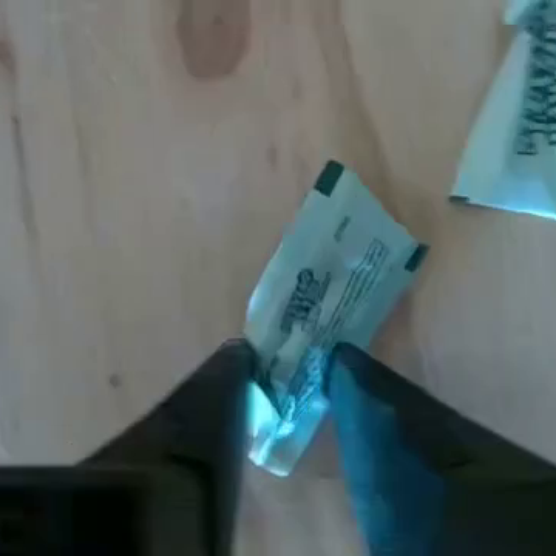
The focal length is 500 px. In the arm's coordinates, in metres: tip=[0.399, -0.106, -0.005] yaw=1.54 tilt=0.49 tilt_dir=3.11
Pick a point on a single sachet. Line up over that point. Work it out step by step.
Single sachet: pixel (331, 286)
Spot straight below the gripper: (295, 370)
Error right in the image ≈ 0.006 m
Error up in the image ≈ 0.017 m
Image right, in the arm's axes = (cos(yaw), sin(yaw)) = (cos(1.54), sin(1.54)) = (0.031, 1.000)
Image up, in the arm's axes = (-sin(yaw), cos(yaw)) = (-1.000, 0.031)
Move = error right × image right + error up × image up = 0.006 × (0.031, 1.000) + 0.017 × (-1.000, 0.031) = (-0.017, 0.007) m
New position = tip + move = (0.399, -0.106) + (-0.017, 0.007) = (0.382, -0.099) m
Length of the move = √((-0.017)² + 0.007²) = 0.018 m
Lined up already (within 0.02 m)? 0.018 < 0.02, so yes
